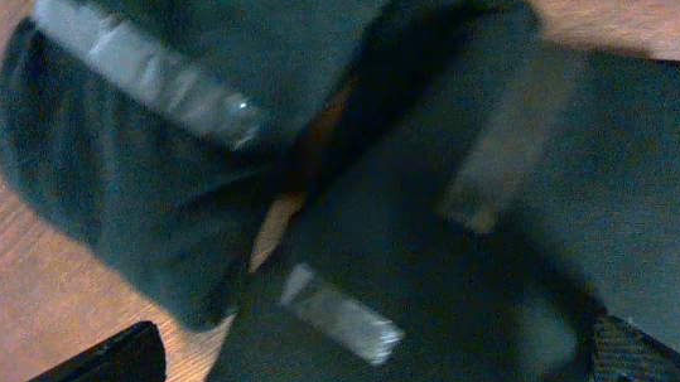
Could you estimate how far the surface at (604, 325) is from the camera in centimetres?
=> 8.2 cm, roughly.
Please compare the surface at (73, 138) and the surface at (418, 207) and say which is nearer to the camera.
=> The surface at (418, 207) is in front.
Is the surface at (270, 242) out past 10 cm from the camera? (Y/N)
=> Y.
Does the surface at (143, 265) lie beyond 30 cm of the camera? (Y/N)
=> N.
